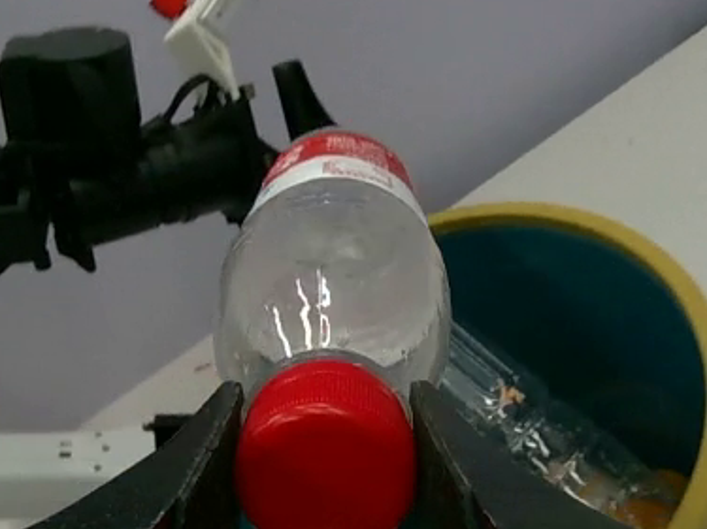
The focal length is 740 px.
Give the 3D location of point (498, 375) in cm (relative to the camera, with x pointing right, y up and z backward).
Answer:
(7.9, -6.1, -40.3)

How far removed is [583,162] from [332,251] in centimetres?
69.8

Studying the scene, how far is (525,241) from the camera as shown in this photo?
392 mm

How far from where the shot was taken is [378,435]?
4.73 inches

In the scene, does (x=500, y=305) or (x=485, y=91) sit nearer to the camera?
(x=500, y=305)

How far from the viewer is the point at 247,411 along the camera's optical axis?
13.1cm

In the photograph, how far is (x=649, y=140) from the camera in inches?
31.00

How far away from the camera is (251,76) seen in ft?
2.473

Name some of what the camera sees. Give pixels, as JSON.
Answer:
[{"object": "clear bottle", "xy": [332, 264]}]

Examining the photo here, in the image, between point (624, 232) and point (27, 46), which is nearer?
point (624, 232)

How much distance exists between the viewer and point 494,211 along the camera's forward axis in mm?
391

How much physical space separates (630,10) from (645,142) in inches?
7.83

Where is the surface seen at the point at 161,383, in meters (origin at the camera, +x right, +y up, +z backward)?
(-0.227, -0.140, -0.865)

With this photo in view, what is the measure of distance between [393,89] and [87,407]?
51.3 cm

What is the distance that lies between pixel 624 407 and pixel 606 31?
59.5 cm

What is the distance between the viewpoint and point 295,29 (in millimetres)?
749

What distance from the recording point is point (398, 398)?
133 mm
